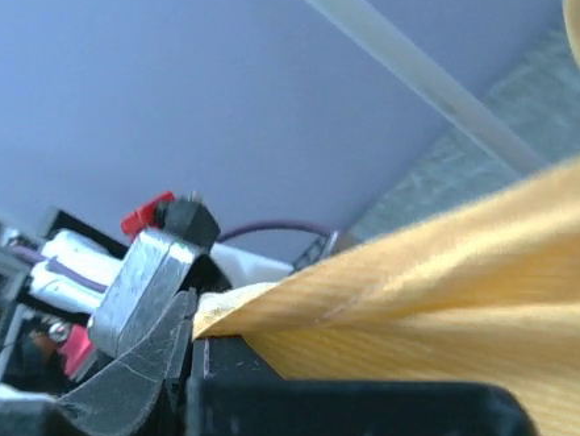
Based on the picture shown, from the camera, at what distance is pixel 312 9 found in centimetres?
76.4

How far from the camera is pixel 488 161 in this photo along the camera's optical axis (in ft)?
2.527

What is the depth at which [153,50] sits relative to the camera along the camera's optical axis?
77.0 cm

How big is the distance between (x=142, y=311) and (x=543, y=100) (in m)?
0.698

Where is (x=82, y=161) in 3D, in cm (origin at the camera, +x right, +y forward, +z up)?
(-32.4, 85.7, 8.8)

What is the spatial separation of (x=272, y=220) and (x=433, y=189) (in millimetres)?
261

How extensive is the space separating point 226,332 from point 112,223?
846 mm

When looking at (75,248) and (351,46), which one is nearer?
(75,248)

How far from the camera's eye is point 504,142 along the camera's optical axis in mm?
488

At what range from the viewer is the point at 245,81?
0.806 metres

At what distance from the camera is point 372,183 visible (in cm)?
91.4

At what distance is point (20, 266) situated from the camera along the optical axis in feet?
2.811

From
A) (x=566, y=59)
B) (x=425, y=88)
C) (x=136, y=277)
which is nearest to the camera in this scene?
(x=136, y=277)

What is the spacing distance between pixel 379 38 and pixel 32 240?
73.2 cm

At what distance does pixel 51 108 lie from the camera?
0.805 meters

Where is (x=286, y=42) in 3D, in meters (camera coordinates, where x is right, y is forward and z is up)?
(-0.008, 0.783, 0.237)

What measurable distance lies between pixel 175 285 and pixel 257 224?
2.426 ft

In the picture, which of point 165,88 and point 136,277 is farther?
point 165,88

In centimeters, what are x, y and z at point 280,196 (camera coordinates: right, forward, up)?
(-1.8, 92.1, 3.3)

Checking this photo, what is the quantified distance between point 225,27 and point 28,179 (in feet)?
1.302

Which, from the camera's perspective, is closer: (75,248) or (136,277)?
(136,277)

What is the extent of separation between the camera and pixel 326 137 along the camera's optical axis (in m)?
0.872

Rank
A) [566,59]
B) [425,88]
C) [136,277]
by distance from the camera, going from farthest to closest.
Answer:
[566,59], [425,88], [136,277]
